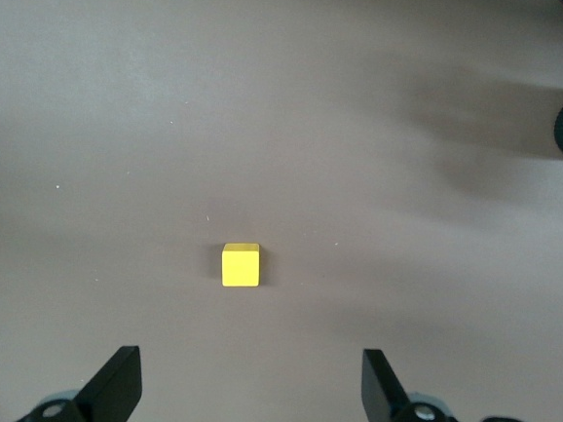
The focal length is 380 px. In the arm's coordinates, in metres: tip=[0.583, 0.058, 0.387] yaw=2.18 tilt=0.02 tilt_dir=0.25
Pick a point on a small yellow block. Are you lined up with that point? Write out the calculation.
Small yellow block: at (240, 257)
Going straight down, the gripper lands at: (272, 224)
Error right in the picture ≈ -0.043 m
Error up in the picture ≈ -0.037 m
Picture right, in the arm's axes = (cos(yaw), sin(yaw)) = (cos(2.18), sin(2.18)) = (-0.572, 0.820)
Picture up, in the arm's axes = (-sin(yaw), cos(yaw)) = (-0.820, -0.572)
Move = error right · picture right + error up · picture up = -0.043 · (-0.572, 0.820) + (-0.037) · (-0.820, -0.572) = (0.055, -0.014) m
Goal = tip + move = (0.583, 0.058) + (0.055, -0.014) = (0.638, 0.044) m
Distance to move = √(0.055² + (-0.014)²) = 0.057 m
Lined up (within 0.02 m)? 0.057 ≥ 0.02, so no
